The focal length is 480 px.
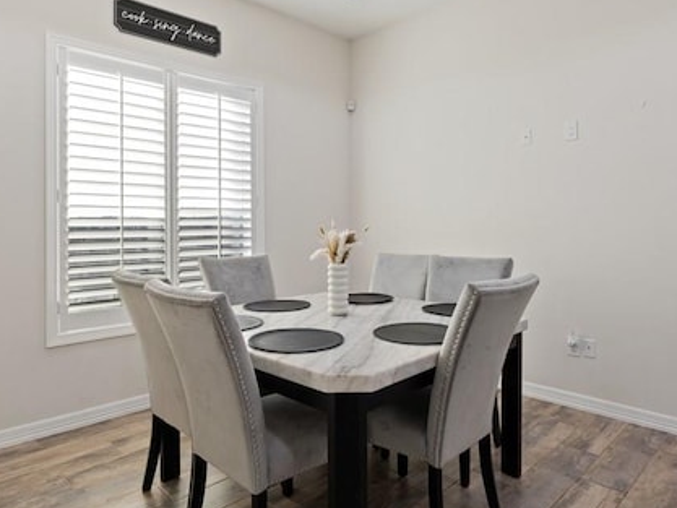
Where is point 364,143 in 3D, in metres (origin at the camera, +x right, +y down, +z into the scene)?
(0.23, -1.00, 4.27)

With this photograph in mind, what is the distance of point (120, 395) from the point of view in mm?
3003

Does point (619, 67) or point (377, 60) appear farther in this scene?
point (377, 60)

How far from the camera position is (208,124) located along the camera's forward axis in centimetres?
335

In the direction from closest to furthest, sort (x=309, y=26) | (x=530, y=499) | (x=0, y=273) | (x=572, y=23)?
(x=530, y=499) < (x=0, y=273) < (x=572, y=23) < (x=309, y=26)

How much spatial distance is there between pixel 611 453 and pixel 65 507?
252 cm

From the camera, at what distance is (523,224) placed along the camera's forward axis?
3.29 metres

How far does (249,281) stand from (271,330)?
89 cm

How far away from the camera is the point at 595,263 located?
118 inches

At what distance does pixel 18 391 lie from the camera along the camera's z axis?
260 centimetres

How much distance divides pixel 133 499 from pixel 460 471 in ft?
4.63

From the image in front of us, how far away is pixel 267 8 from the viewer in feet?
11.9

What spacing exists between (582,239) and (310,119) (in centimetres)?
229

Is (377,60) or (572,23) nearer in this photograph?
(572,23)

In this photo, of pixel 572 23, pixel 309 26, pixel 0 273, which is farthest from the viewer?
pixel 309 26

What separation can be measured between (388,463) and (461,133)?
7.77ft

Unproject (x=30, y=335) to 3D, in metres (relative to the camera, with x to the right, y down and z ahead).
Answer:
(-1.70, 0.44, 2.63)

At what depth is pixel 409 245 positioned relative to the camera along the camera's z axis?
13.0 ft

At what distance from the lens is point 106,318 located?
9.58ft

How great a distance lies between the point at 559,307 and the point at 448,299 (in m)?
0.91

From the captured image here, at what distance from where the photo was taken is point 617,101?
9.29ft

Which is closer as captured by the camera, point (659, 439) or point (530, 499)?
point (530, 499)

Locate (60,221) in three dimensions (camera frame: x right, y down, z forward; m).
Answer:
(-1.59, -0.19, 2.70)
